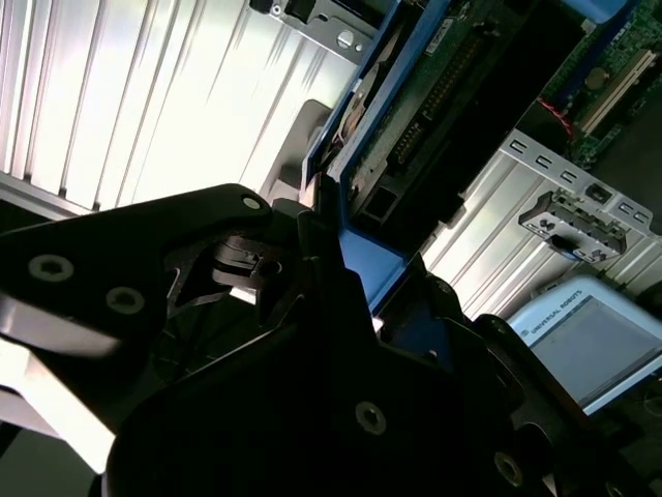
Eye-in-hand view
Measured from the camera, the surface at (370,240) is thirteen centimetres away.
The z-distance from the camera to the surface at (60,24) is thirty-nine centimetres.
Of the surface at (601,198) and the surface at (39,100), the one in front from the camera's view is the surface at (601,198).
